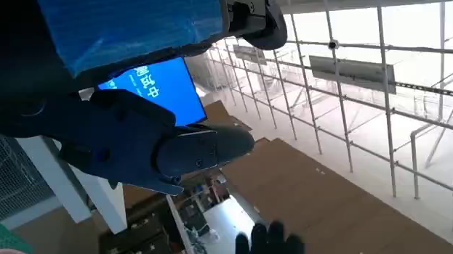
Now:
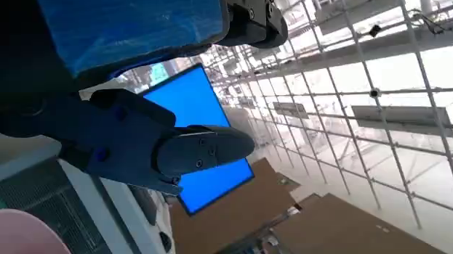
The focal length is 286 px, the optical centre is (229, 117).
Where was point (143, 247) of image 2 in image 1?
[87, 184]
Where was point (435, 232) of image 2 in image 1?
[363, 175]
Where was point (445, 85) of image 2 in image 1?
[397, 43]
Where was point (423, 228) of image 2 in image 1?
[354, 172]
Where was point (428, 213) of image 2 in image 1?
[361, 160]
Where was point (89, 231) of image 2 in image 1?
[26, 166]
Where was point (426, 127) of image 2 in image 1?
[373, 82]
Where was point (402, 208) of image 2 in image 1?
[340, 154]
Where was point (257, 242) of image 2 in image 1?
[206, 179]
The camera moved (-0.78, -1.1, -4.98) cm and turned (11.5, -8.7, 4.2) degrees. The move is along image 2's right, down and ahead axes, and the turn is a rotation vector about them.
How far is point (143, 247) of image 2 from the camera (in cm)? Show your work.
Match in image 1: (87, 184)
Lens distortion: small
With the camera's turn undone = (87, 184) rotated by (-11.5, 8.7, -4.2) degrees = (137, 251)
Disparity in x = 137 - 143 = -6 px, too small to triangulate
Depth: about 98.2 cm
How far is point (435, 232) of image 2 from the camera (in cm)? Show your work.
Match in image 1: (363, 175)
Lens distortion: small
With the camera's turn undone = (363, 175) rotated by (-11.5, 8.7, -4.2) degrees = (439, 233)
Disparity in x = 439 - 435 = 4 px, too small to triangulate
Depth: about 283.5 cm
